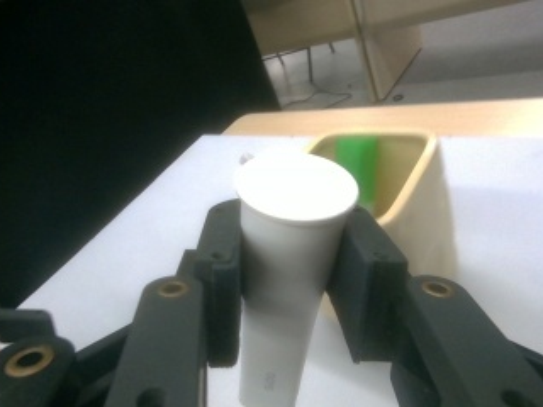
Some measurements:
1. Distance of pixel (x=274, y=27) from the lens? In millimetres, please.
1722
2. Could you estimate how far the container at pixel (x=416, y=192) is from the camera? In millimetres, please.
184
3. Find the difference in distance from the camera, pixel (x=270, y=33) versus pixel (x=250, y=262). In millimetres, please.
1657
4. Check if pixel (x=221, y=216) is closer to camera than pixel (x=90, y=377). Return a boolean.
false
